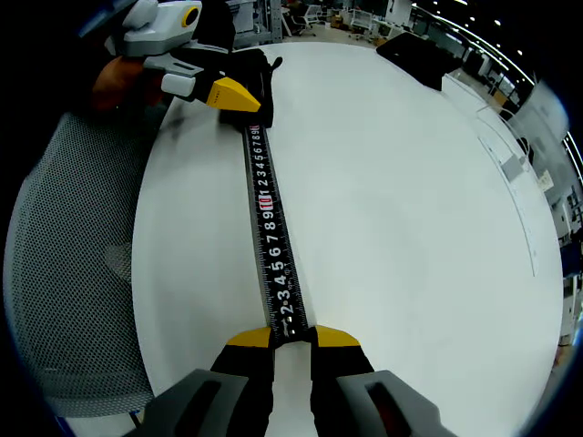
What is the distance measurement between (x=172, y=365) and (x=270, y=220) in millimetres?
146

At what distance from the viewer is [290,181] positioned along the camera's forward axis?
6.41 inches

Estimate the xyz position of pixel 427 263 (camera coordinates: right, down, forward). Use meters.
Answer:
(0.117, 0.029, 0.138)

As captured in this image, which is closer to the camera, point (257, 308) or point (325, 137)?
point (257, 308)

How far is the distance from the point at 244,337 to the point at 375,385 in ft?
0.222

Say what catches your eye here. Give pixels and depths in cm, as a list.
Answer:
- blade [271,245]: 12.6 cm

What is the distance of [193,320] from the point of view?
0.121 m

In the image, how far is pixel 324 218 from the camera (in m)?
0.151

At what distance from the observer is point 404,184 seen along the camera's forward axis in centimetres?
16.5

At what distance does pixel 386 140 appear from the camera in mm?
186

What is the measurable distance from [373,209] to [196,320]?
169 millimetres

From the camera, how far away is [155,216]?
0.152m

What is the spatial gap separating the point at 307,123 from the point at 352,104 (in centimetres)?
8.3

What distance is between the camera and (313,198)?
6.19 inches

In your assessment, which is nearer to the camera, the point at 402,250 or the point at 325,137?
the point at 402,250

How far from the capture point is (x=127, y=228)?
146 millimetres

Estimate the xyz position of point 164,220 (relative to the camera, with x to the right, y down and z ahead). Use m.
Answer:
(-0.120, -0.009, 0.151)

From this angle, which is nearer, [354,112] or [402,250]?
[402,250]
